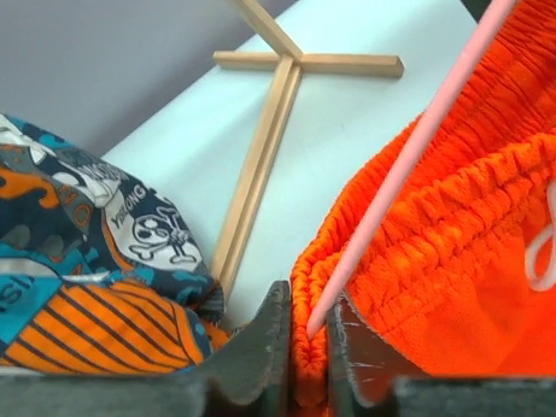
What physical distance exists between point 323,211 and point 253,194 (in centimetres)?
9.1

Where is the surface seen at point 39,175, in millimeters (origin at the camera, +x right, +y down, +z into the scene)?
(-196, -27, 405)

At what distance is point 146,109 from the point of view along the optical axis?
0.741 meters

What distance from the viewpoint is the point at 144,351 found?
12.43 inches

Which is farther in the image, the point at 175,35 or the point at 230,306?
the point at 175,35

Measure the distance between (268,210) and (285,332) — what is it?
18.31 inches

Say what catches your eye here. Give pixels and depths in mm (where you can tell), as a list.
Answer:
- shorts (445, 207)
- wooden stand (276, 93): 573 mm
- pale pink hanger wire (415, 147)

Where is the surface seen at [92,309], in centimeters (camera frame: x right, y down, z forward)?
(-11.8, 6.4, 30.6)

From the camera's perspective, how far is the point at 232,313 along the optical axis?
1.806 feet

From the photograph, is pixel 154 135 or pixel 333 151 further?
pixel 154 135

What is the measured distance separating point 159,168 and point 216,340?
333 millimetres

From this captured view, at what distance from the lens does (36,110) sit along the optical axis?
702 mm

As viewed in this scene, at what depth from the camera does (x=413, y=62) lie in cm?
51.9

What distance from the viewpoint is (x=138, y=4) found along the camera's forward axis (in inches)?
24.22

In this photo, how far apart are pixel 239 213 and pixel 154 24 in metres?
0.287

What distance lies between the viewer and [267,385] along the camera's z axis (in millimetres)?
73

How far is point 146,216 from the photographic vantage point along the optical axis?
1.714 ft

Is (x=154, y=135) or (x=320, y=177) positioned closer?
(x=320, y=177)
